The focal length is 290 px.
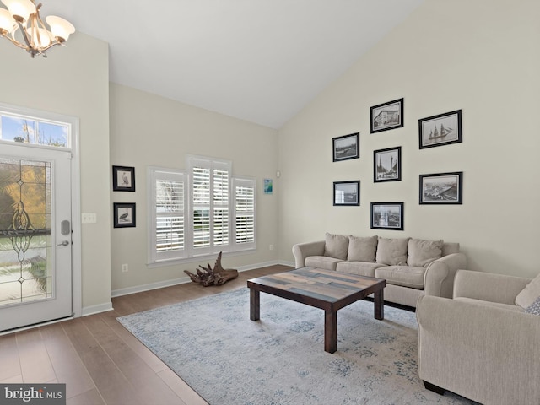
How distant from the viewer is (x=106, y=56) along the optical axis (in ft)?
12.0

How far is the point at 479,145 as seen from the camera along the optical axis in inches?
149

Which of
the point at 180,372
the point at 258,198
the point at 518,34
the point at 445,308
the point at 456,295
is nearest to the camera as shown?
the point at 445,308

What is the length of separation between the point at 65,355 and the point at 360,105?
17.2 feet

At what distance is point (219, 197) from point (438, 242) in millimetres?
3676

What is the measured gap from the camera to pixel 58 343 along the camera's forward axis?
2.74m

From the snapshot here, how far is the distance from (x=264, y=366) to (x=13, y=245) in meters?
2.93

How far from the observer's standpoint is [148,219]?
453 centimetres

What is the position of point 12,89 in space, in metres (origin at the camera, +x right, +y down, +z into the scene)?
(-2.74, -1.21, 3.03)

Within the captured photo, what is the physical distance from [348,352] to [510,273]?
2537 millimetres

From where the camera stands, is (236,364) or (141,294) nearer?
(236,364)

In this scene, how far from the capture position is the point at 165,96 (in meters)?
4.73

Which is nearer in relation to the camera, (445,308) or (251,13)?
(445,308)

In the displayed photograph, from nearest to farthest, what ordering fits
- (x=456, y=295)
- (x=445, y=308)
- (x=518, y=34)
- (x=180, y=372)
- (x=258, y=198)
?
(x=445, y=308), (x=180, y=372), (x=456, y=295), (x=518, y=34), (x=258, y=198)

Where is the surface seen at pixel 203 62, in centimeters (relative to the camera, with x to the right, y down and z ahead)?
(-99, -211, 428)

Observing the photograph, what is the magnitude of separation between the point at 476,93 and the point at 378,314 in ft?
10.4

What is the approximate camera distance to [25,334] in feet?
9.61

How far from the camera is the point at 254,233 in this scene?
607 centimetres

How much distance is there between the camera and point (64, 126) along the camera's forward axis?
11.2ft

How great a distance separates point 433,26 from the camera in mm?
4164

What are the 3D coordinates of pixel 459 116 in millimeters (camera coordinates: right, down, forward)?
(2616, -1183, 3938)

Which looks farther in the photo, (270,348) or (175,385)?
(270,348)

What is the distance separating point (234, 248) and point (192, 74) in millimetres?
3213
